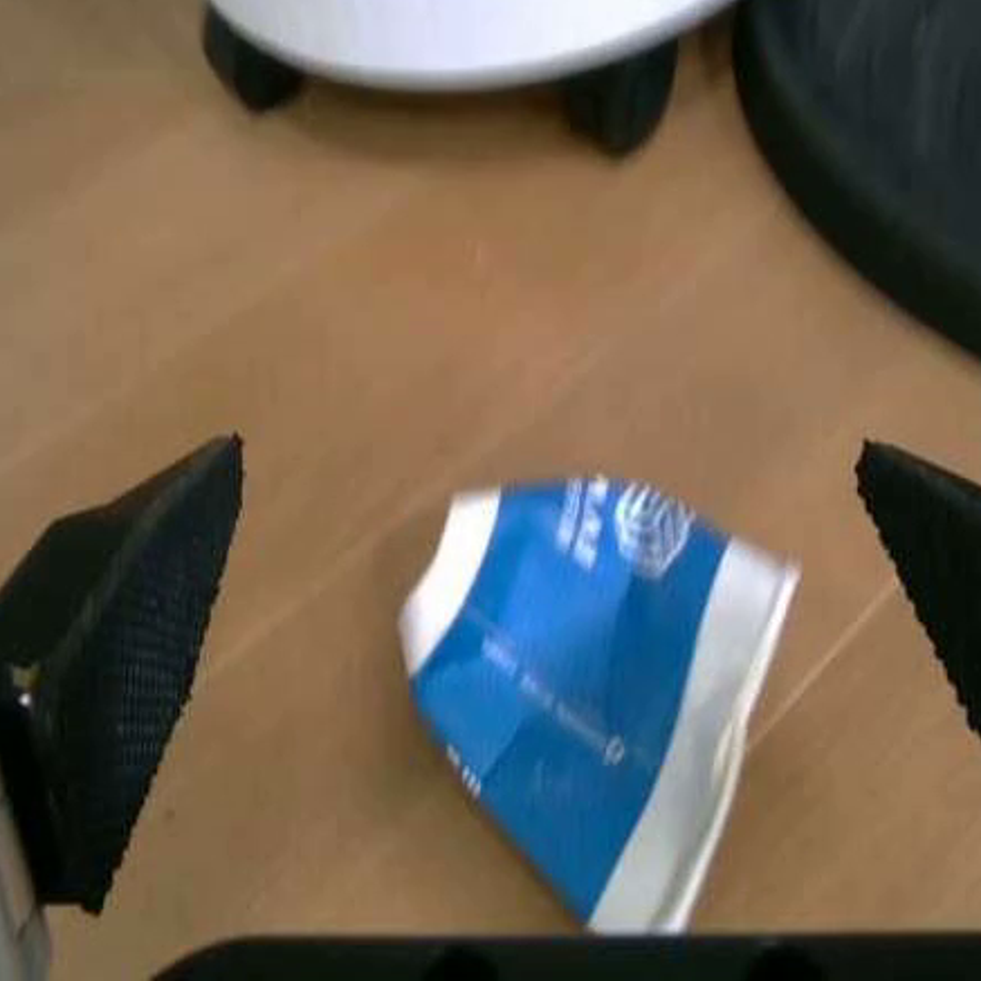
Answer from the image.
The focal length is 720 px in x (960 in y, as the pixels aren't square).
Operator: Ignore everything else; how wide is the blue wrapper? Roughly is fine.
Robot: 106 mm
Operator: Tell me the distance from the viewpoint to the blue wrapper. Roughly is fine.
Robot: 225 mm
